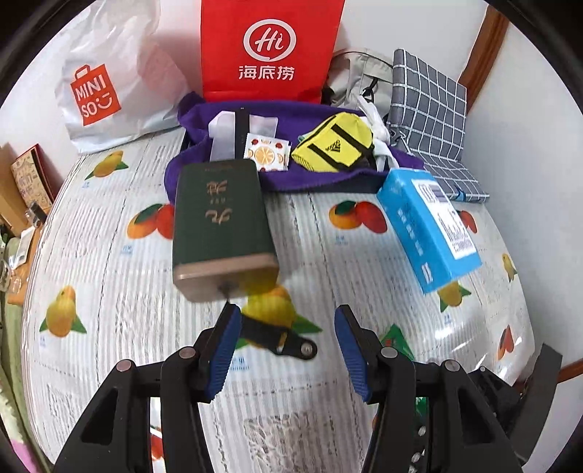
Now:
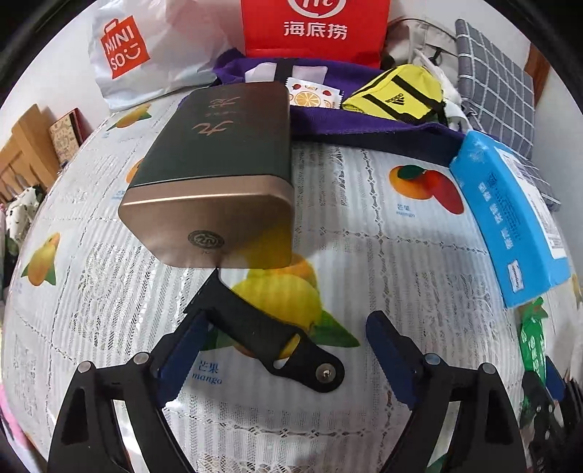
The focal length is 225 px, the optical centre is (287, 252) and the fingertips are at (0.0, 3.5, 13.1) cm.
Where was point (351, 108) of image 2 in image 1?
[298, 159]
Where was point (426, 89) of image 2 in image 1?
[358, 135]
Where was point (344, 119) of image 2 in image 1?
[295, 179]
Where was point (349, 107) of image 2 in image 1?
[297, 158]
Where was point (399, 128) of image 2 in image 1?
[336, 179]
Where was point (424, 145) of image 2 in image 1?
[355, 183]
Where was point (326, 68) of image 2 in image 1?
[277, 119]
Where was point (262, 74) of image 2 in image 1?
[224, 126]
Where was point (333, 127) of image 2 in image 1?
[287, 185]
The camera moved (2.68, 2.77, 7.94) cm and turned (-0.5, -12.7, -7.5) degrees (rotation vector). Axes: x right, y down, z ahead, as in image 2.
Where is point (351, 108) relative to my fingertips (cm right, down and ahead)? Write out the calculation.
In image 1: (298, 159)
Lens distortion: too large to triangulate
Depth: about 19.0 cm
Right of the camera: about 6.6 cm
Down from the camera: about -14.9 cm
Offset = (right, down, depth) - fingertips = (6.6, -14.9, 19.0) - (0.0, 3.5, 13.1) = (6.6, -18.4, 5.9) cm
Between the fingers? no
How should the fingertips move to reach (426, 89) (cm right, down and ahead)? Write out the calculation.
In image 1: (358, 135)
Lens distortion: too large to triangulate
Depth: about 15.5 cm
Right of the camera: about 14.6 cm
Down from the camera: about -17.3 cm
Offset = (right, down, depth) - fingertips = (14.6, -17.3, 15.5) - (0.0, 3.5, 13.1) = (14.6, -20.8, 2.4) cm
Between the fingers? no
